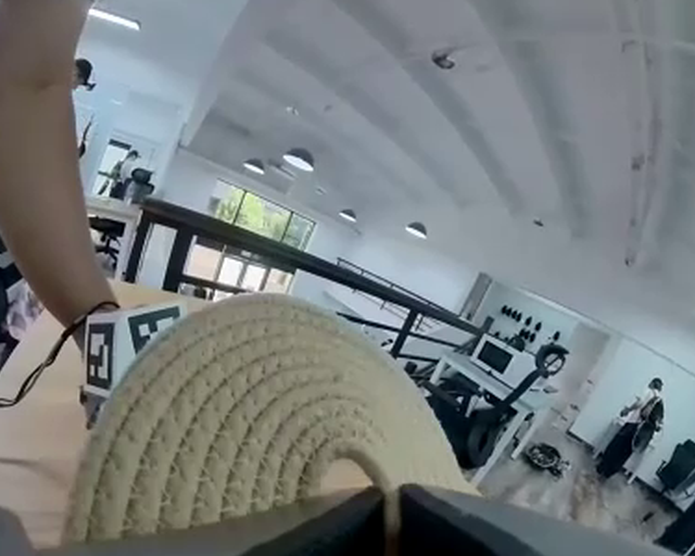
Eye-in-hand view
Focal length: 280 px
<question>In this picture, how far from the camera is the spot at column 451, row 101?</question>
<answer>3573 millimetres</answer>
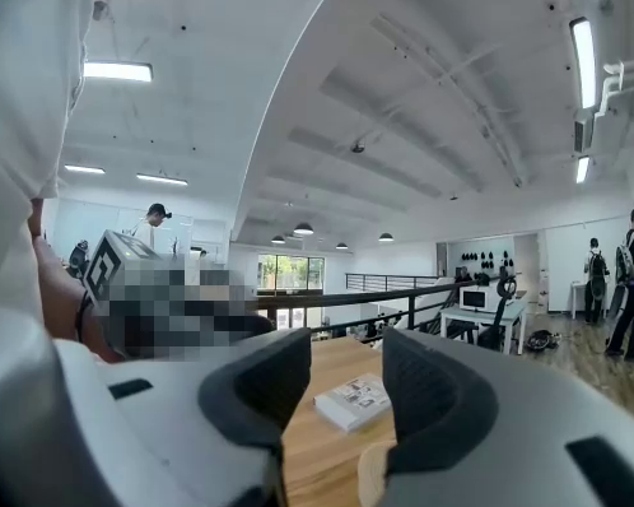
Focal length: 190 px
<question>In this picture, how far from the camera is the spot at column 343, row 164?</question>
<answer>4117 millimetres</answer>
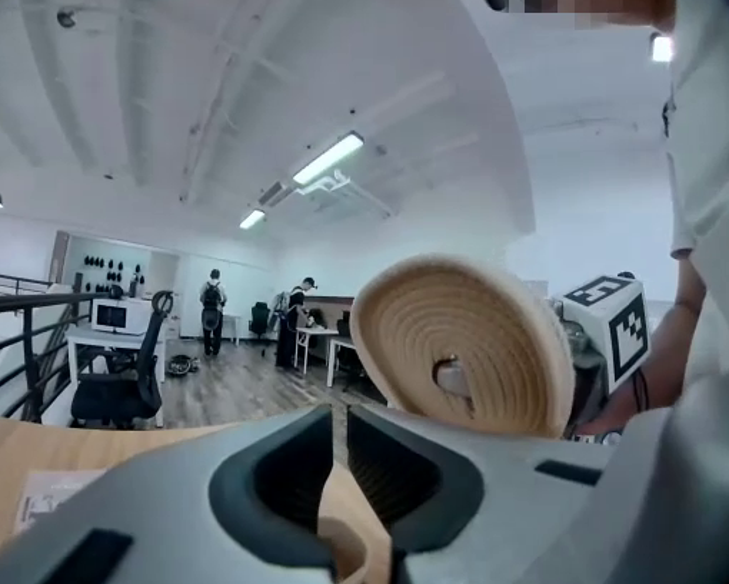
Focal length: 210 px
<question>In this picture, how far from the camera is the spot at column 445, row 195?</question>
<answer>2877 millimetres</answer>
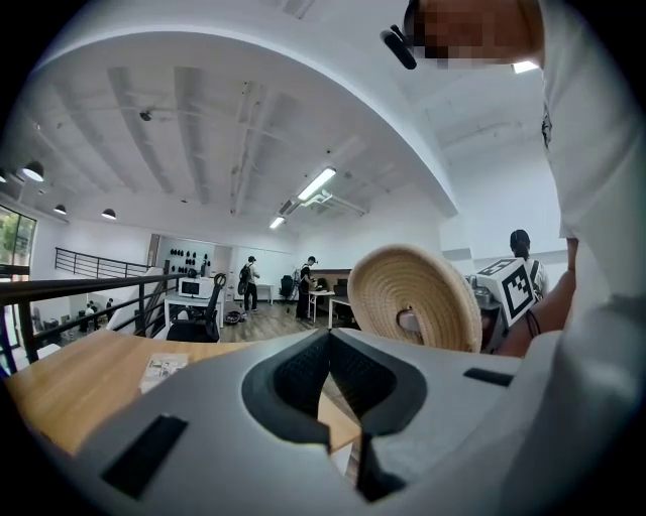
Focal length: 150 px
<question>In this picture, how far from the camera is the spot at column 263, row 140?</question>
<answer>2205 millimetres</answer>
